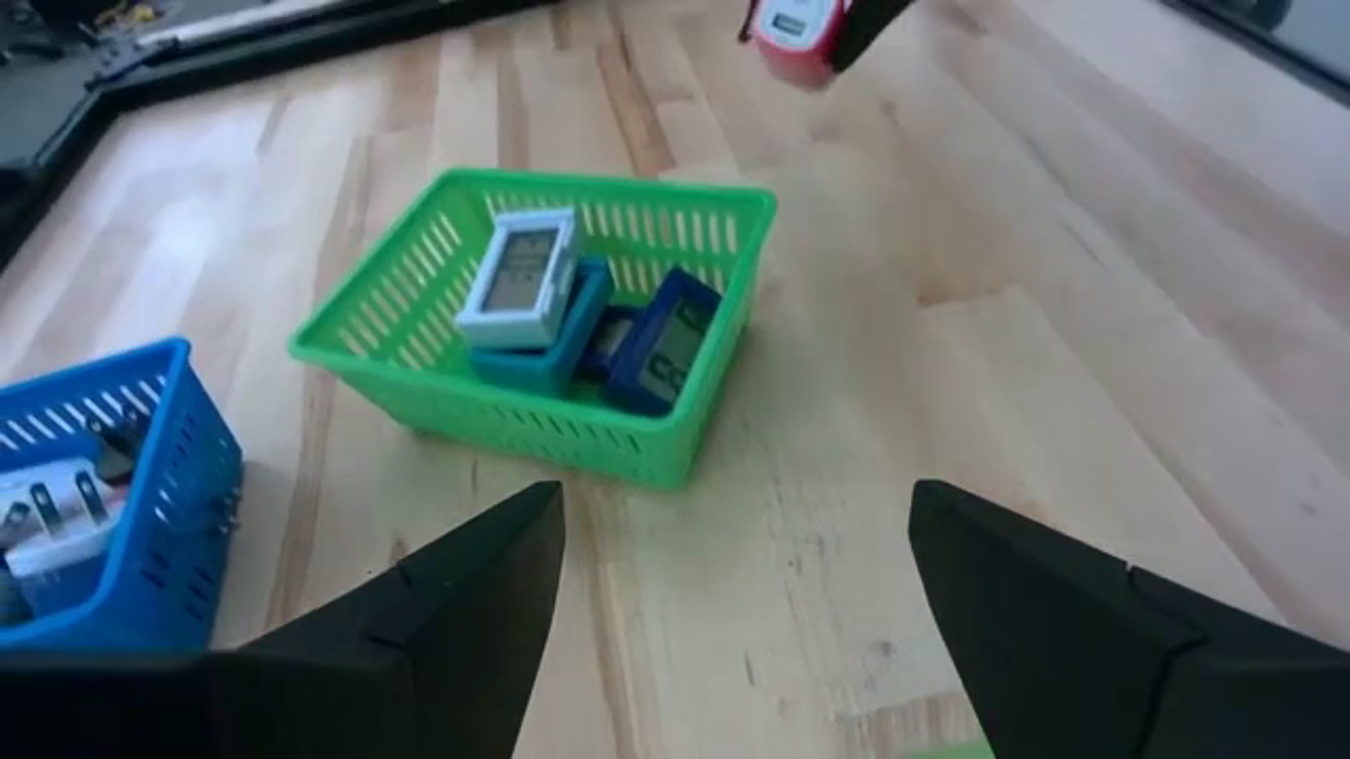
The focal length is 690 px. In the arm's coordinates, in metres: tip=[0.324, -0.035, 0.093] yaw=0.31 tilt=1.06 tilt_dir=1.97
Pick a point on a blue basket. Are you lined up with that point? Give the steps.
Blue basket: pixel (148, 610)
Where the gripper would land if it went straight down: (780, 699)
Gap right in the picture ≈ -0.184 m
Gap up in the picture ≈ 0.023 m
Picture right, in the arm's axes = (cos(yaw), sin(yaw)) = (cos(0.31), sin(0.31)) = (0.952, 0.305)
Picture up, in the arm's axes = (-sin(yaw), cos(yaw)) = (-0.305, 0.952)
Move = gap right × picture right + gap up × picture up = -0.184 × (0.952, 0.305) + 0.023 × (-0.305, 0.952) = (-0.182, -0.034) m
New position = tip + move = (0.324, -0.035) + (-0.182, -0.034) = (0.142, -0.069) m
Length of the move = √((-0.182)² + (-0.034)²) = 0.185 m
Lined up (within 0.02 m)? 0.185 ≥ 0.02, so no
